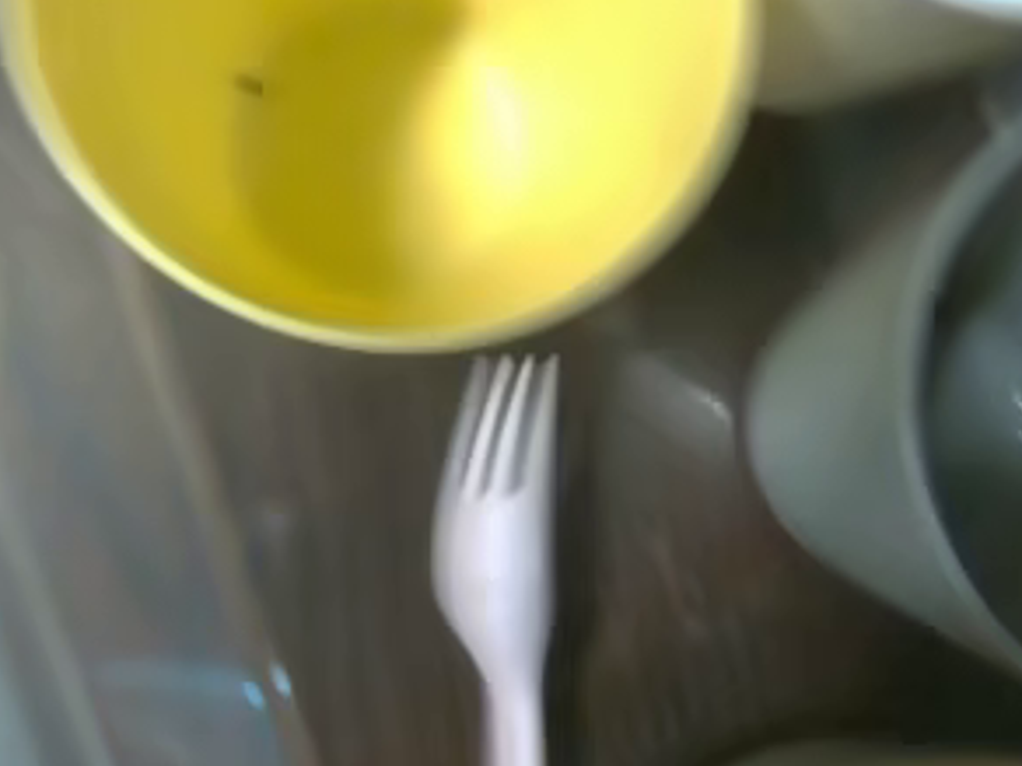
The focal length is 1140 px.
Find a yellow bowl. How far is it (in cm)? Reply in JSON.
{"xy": [383, 50], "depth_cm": 19.9}
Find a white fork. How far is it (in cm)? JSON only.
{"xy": [498, 484], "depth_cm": 21.0}
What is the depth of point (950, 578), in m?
0.126
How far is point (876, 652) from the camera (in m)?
0.217
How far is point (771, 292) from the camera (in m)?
0.212
